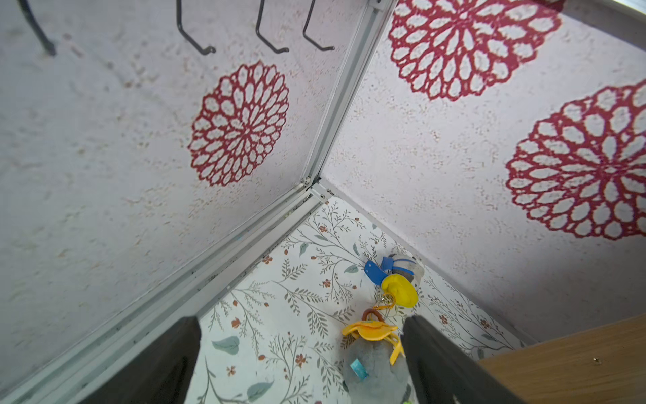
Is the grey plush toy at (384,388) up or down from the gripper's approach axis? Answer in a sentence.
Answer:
To aim directly at the grey plush toy at (384,388), the end effector must shift, in its own frame, down.
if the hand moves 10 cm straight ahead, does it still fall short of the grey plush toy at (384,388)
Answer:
No.
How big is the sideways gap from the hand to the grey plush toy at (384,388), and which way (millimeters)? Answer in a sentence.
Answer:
The off-center distance of the grey plush toy at (384,388) from the gripper centerline is 82 mm to the right.
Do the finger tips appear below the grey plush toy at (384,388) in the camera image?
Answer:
No.
